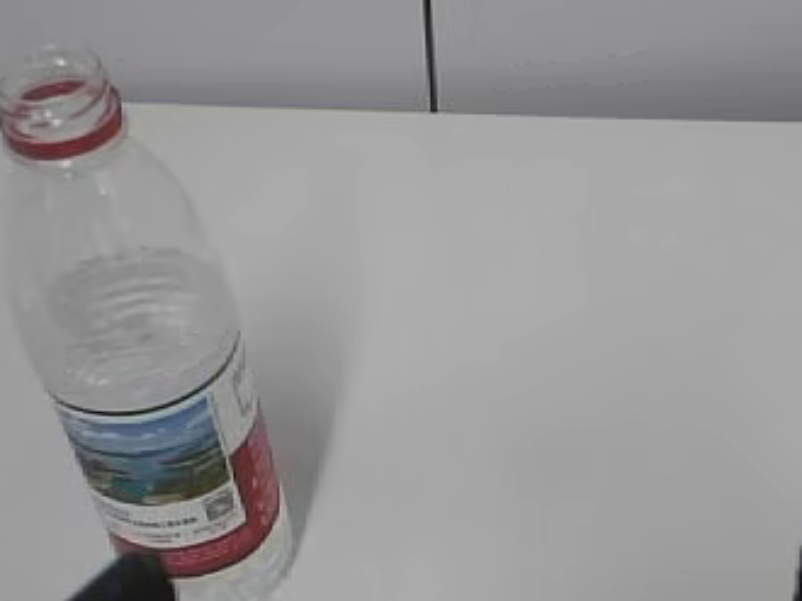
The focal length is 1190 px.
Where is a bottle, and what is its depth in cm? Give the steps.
Location: (144, 346)
Endpoints: (39, 376), (229, 289)
Size in pixels = sqrt((229 - 39)^2 + (376 - 289)^2) = 209 px
Physical size: about 6.1 cm
Distance from the camera = focal length * physical size / size in pixels = 1190 * 6.1 / 209 = 34.7 cm
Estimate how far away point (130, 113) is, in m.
0.68
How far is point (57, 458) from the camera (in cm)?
50.6
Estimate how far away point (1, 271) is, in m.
0.59
